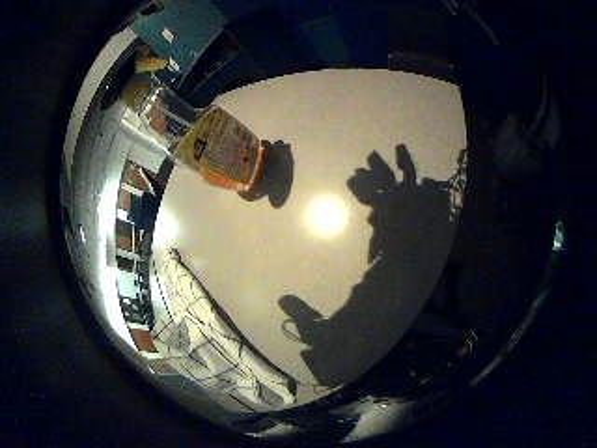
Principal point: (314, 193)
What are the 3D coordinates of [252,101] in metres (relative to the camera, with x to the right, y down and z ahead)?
(-0.149, -0.204, 0.279)

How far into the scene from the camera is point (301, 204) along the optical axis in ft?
0.476

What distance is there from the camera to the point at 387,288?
3.55 inches

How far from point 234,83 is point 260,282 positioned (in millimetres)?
1629

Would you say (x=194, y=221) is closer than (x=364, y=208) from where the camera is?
No

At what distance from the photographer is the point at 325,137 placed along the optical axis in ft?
0.529

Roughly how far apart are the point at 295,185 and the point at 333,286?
109 millimetres

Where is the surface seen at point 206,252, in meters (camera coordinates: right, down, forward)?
(-0.186, 0.110, 0.183)

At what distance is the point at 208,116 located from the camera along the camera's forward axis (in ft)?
0.380

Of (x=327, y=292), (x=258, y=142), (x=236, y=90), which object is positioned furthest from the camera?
(x=236, y=90)

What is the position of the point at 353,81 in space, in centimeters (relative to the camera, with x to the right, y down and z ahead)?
(5.9, -16.5, 17.8)

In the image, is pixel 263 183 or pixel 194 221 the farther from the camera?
pixel 194 221

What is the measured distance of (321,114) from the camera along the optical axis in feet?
0.578

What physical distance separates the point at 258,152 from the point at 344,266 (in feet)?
0.588

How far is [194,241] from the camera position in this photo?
0.677 ft

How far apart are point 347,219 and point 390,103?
0.486 feet

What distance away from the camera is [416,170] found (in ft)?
0.363

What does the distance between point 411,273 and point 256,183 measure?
0.198 m

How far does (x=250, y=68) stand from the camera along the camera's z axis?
32.58 inches

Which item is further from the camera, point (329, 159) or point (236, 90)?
point (236, 90)

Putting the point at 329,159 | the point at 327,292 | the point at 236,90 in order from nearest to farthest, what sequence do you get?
1. the point at 327,292
2. the point at 329,159
3. the point at 236,90

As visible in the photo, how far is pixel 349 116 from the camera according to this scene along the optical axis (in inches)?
6.23

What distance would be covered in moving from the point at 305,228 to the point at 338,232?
1.34 inches
